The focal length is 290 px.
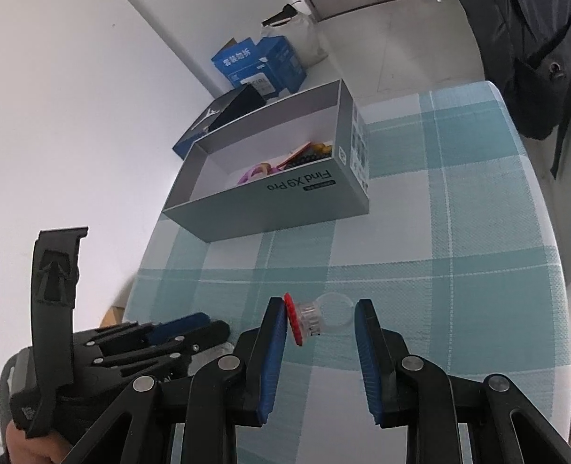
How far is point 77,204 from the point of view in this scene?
0.82 metres

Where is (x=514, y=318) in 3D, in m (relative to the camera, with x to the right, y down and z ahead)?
(0.122, 0.048, 0.115)

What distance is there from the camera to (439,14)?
1137mm

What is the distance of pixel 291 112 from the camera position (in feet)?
0.82

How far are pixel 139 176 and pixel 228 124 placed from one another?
900 mm

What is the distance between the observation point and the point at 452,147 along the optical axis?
19.2 centimetres

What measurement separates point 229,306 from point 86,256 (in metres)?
0.90

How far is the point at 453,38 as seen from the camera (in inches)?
37.25

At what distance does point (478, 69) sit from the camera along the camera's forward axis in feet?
2.53

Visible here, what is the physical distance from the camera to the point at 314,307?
4.81 inches

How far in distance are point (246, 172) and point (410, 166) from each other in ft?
0.54

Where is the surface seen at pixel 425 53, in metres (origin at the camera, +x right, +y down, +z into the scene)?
(0.586, -0.789, 0.984)

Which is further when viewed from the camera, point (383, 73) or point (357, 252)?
point (383, 73)

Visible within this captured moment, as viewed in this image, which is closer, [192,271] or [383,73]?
[192,271]

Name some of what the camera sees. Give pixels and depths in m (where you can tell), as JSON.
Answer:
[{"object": "clear jar", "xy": [319, 319]}, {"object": "grey box", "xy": [267, 207], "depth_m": 0.222}]

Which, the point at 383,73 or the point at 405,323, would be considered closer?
the point at 405,323

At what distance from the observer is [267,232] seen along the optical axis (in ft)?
0.85

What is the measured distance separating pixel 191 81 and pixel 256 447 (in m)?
1.37
